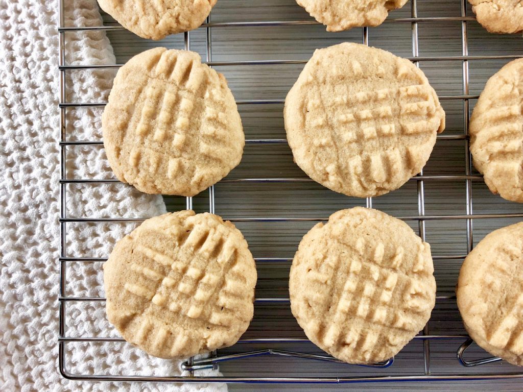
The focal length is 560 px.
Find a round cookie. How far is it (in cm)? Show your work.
Location: (362, 120)
Edges: (288, 94), (434, 143)
Size in the image = √((434 − 288)² + (143 − 94)²) = 154 px
True size ≈ 6.5 cm
Depth = focal length × true size ÷ size in the image = 560 × 6.5 ÷ 154 = 23.6 cm
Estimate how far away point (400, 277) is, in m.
0.23
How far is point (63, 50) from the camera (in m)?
0.25
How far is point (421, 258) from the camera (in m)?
0.23
